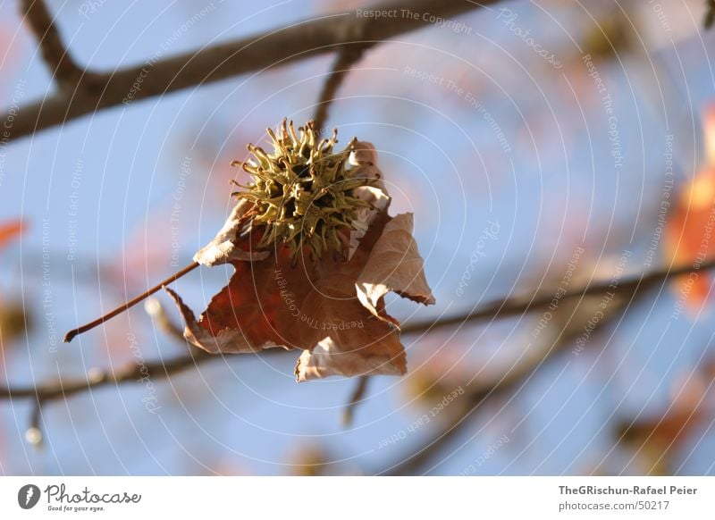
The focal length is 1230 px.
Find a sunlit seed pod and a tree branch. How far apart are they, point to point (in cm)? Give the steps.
Sunlit seed pod: at (303, 191), depth ≈ 33.8 cm
Tree branch: at (337, 79), depth ≈ 41.1 cm
Offset across the image ≈ 4.2 cm
Depth offset = 41.1 − 33.8 = 7.3 cm
Distance = √(offset across the image² + depth offset²) = √(4.2² + 7.3²) = 8.4 cm
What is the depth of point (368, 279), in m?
0.336
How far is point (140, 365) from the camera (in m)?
0.425
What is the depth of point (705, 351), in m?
0.415
